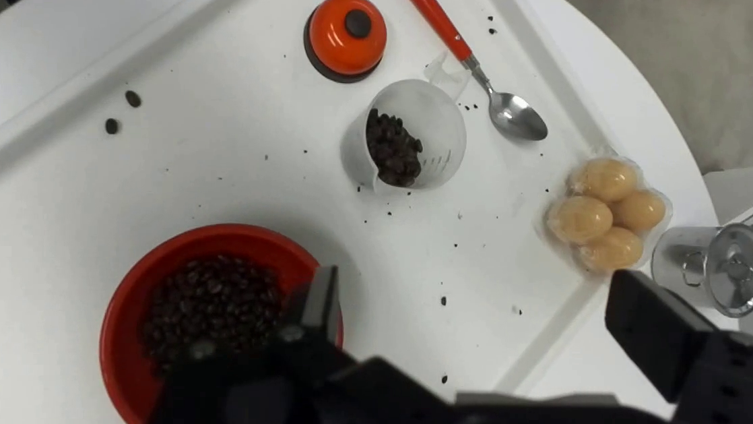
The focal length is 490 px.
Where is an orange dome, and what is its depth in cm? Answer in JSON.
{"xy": [341, 49], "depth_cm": 39.4}
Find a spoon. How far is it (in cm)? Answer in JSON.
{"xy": [458, 45], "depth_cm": 46.2}
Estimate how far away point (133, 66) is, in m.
0.364
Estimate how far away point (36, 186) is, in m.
0.348
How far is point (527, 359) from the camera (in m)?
0.482
